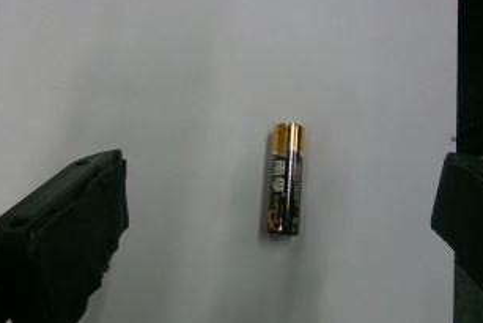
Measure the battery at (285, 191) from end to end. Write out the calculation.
Physical size ≈ 4.9 cm
Edge pixels: (283, 233), (290, 123)
Size in pixels = sqrt((290 - 283)^2 + (233 - 123)^2) = 110 px
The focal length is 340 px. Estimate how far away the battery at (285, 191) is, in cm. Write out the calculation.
Depth = focal length * physical size / size in pixels = 340 * 4.9 / 110 = 15.1 cm
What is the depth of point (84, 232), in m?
0.074
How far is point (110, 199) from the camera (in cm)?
8.5
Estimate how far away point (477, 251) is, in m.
0.079
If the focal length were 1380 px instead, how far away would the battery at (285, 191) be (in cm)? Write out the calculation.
Depth = focal length * physical size / size in pixels = 1380 * 4.9 / 110 = 61.5 cm
